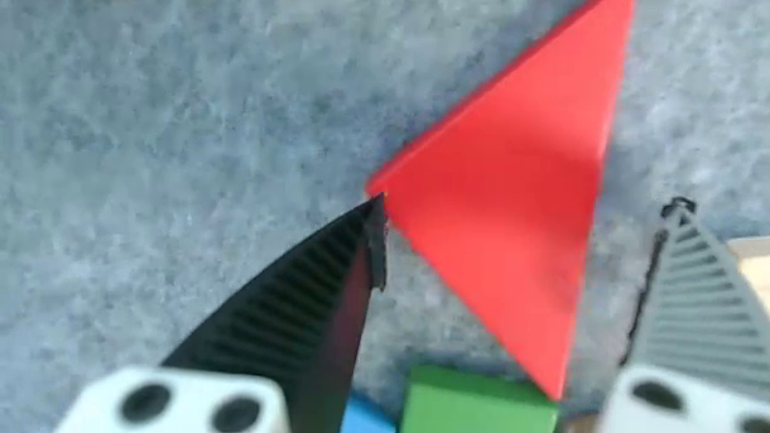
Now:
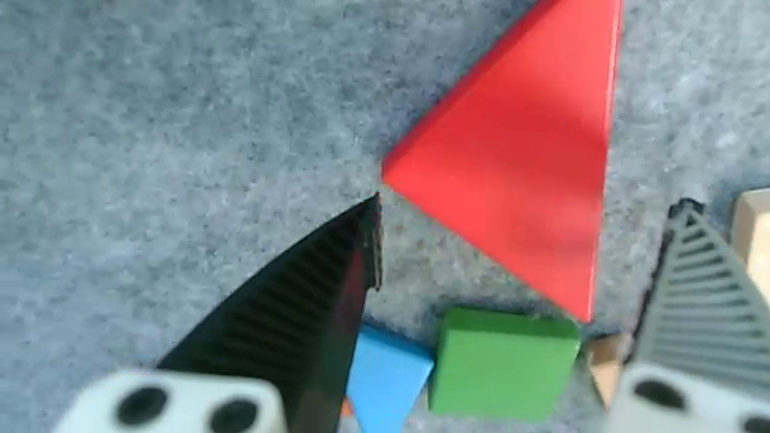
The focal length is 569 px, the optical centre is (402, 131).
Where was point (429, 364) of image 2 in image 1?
[391, 430]
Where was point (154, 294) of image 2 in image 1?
[105, 327]
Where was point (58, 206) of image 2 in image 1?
[24, 215]
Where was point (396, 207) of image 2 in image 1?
hidden
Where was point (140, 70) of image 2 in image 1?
[125, 71]
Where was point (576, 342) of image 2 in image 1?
[552, 413]
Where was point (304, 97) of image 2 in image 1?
[279, 108]
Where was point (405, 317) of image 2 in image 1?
[368, 374]
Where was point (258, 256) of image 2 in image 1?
[216, 288]
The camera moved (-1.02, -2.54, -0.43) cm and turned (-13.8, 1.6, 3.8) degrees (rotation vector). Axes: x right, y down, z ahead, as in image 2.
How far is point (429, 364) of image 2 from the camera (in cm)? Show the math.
In image 1: (391, 430)
Lens distortion: small
Corrected for the turn = (391, 430) rotated by (13.8, -1.6, -3.8) degrees = (391, 273)
Shift in y = 273 - 364 = -91 px
Pixels from centre = 273 - 131 = 142 px
Depth = (focal length × move down - pixels from centre × move ahead) / shift = (569 × (-2.54) - 142 × (-0.43)) / (-91) = (-1445.26 - (-61.06)) / (-91) = -1384.2 / (-91) = 15.2 cm
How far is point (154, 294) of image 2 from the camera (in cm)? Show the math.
In image 1: (105, 327)
Lens distortion: small
Corrected for the turn = (105, 327) rotated by (13.8, -1.6, -3.8) degrees = (110, 203)
Shift in y = 203 - 294 = -91 px
Pixels from centre = 203 - 131 = 72 px
Depth = (focal length × move down - pixels from centre × move ahead) / shift = (569 × (-2.54) - 72 × (-0.43)) / (-91) = (-1445.26 - (-30.96)) / (-91) = -1414.3 / (-91) = 15.5 cm
